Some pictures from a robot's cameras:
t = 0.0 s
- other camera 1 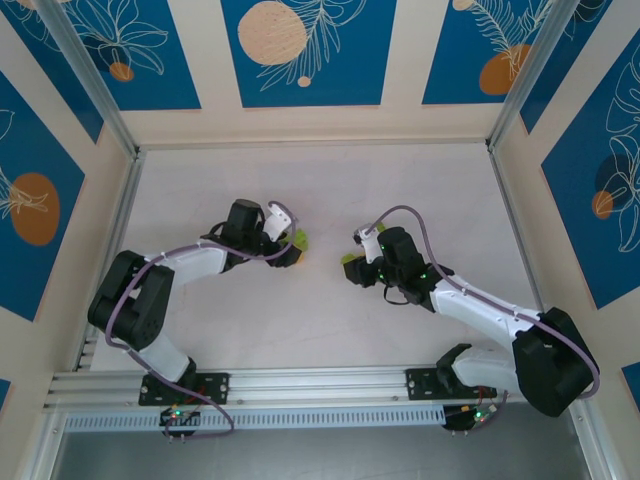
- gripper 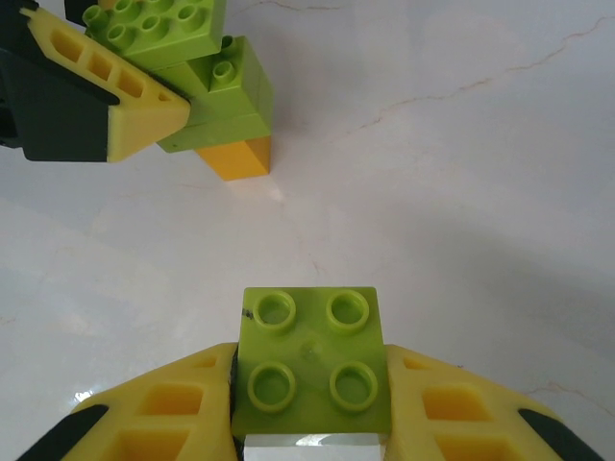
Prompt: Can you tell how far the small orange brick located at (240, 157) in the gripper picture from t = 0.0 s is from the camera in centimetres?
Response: The image puts the small orange brick located at (240, 157) in the gripper picture from t = 0.0 s at a depth of 22.0 cm.

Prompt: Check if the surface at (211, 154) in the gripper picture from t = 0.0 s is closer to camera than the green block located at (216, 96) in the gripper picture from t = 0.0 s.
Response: No

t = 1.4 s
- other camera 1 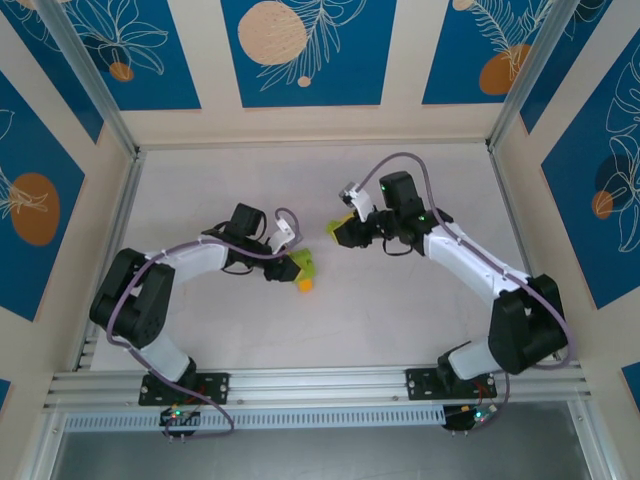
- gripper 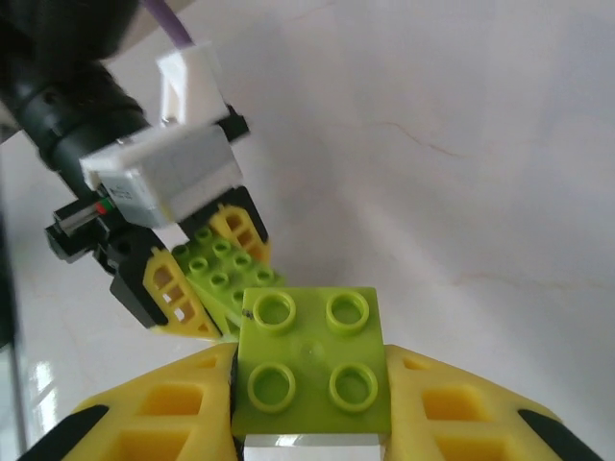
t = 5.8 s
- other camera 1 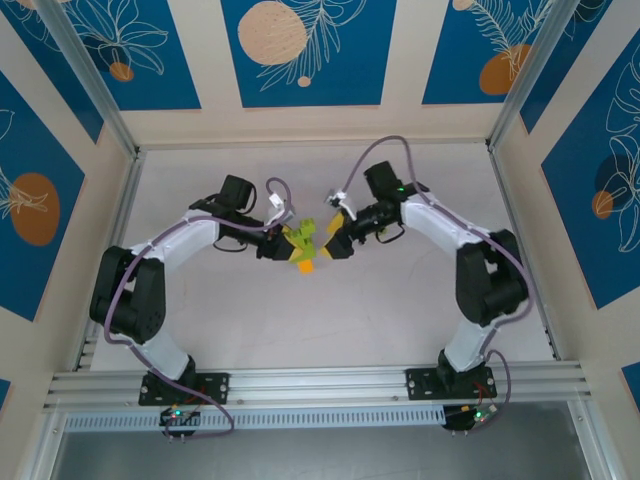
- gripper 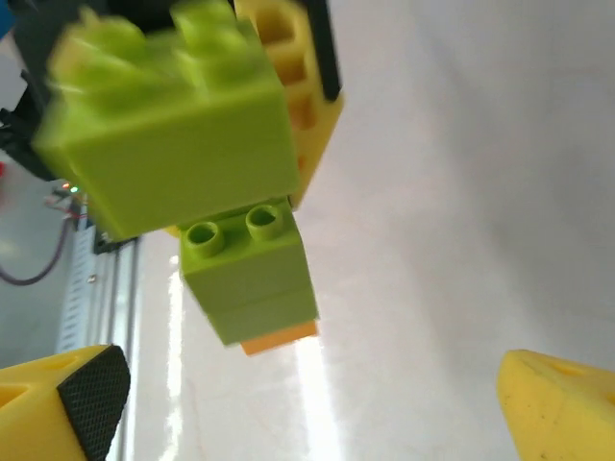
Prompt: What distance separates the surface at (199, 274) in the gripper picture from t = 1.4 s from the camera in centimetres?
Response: The range from the camera to the surface at (199, 274) in the gripper picture from t = 1.4 s is 19.2 cm.

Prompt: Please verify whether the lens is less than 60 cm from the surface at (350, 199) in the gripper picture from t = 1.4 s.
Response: Yes

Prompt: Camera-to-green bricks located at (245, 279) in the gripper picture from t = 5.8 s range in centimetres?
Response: The z-distance from the camera to the green bricks located at (245, 279) in the gripper picture from t = 5.8 s is 10.1 cm.

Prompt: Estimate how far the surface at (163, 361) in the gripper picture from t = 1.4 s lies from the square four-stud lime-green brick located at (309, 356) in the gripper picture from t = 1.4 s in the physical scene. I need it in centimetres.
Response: The actual distance between the square four-stud lime-green brick located at (309, 356) in the gripper picture from t = 1.4 s and the surface at (163, 361) in the gripper picture from t = 1.4 s is close to 26.9 cm.

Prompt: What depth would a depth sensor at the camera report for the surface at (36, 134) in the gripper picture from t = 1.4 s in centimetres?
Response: Along the camera's viewing axis, the surface at (36, 134) in the gripper picture from t = 1.4 s is 18.8 cm out.

